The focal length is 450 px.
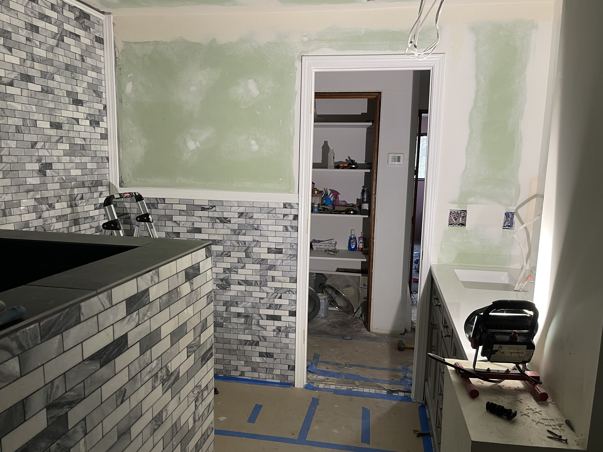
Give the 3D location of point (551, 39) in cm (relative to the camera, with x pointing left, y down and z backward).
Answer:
(-141, -106, -253)

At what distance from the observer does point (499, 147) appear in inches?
106

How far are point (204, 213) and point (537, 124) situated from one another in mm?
2145

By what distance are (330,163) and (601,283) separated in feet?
12.1

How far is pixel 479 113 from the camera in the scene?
8.76 feet

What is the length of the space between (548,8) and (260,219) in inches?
82.2

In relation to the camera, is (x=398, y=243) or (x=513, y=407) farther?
(x=398, y=243)

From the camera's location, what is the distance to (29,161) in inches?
92.8

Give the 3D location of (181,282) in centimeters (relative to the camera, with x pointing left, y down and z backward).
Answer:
(31, 15, -115)

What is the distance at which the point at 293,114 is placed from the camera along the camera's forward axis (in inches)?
113

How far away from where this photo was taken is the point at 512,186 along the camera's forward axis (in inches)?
106

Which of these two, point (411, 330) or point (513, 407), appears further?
point (411, 330)

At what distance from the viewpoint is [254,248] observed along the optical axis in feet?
9.93

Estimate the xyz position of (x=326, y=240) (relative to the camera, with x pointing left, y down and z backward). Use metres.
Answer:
(-0.27, 0.16, -4.82)

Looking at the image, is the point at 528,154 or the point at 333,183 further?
the point at 333,183

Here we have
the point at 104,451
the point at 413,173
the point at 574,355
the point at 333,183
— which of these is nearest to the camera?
the point at 104,451

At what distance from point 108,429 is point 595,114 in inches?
50.2

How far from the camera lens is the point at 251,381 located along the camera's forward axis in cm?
315

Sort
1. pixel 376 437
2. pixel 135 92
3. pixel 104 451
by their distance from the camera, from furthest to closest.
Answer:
pixel 135 92 → pixel 376 437 → pixel 104 451

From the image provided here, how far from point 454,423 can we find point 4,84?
2426 mm

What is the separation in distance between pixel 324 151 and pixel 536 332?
11.8ft

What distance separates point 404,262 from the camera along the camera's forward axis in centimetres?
409

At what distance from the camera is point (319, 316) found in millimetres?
4485
